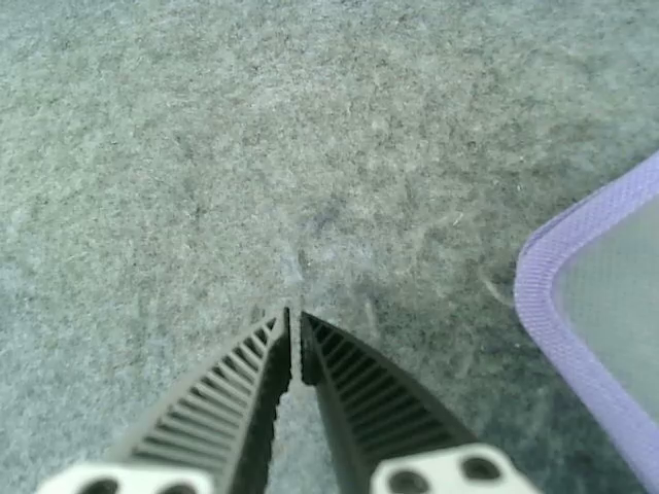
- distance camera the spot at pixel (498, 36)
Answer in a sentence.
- The distance from the camera to the spot at pixel (498, 36) is 19.3 cm.
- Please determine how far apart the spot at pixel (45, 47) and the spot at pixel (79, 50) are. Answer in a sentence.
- Taking depth into account, the spot at pixel (45, 47) and the spot at pixel (79, 50) are 2.2 cm apart.
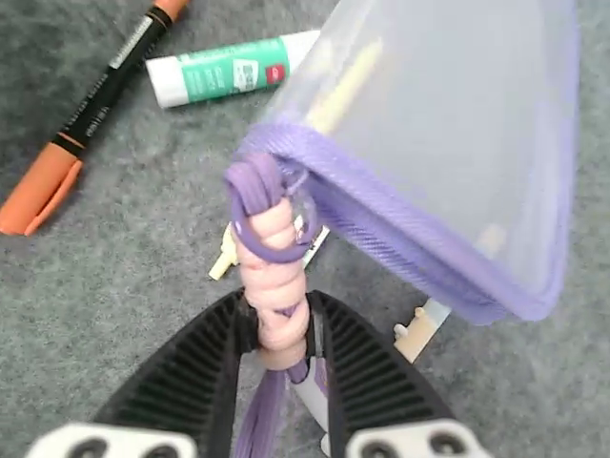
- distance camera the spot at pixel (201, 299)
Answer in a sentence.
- The distance from the camera to the spot at pixel (201, 299) is 20.1 cm.
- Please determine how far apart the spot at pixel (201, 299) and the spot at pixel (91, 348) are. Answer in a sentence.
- Taking depth into account, the spot at pixel (201, 299) and the spot at pixel (91, 348) are 5.0 cm apart.
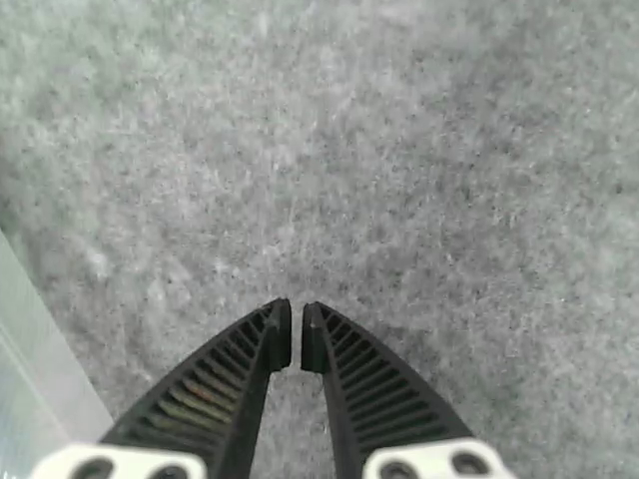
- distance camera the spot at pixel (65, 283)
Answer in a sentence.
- The distance from the camera to the spot at pixel (65, 283) is 13.9 cm.
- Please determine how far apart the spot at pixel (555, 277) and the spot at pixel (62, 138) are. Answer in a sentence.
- Taking depth into account, the spot at pixel (555, 277) and the spot at pixel (62, 138) are 16.6 cm apart.
